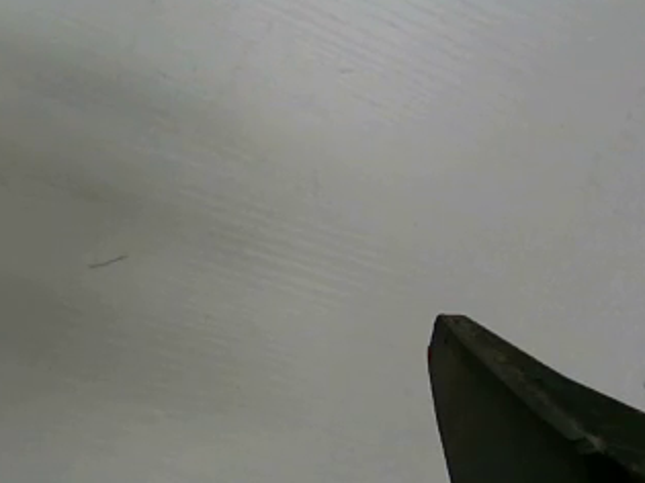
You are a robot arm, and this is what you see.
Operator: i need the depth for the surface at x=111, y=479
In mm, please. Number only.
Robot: 302
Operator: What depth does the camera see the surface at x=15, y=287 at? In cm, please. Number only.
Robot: 26.7
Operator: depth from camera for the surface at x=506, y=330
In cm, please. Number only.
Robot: 31.7
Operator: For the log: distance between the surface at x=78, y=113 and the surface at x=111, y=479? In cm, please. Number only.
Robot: 14.2
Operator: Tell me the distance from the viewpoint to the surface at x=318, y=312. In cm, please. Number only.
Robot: 29.6
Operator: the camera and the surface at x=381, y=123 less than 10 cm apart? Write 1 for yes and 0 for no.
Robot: 0
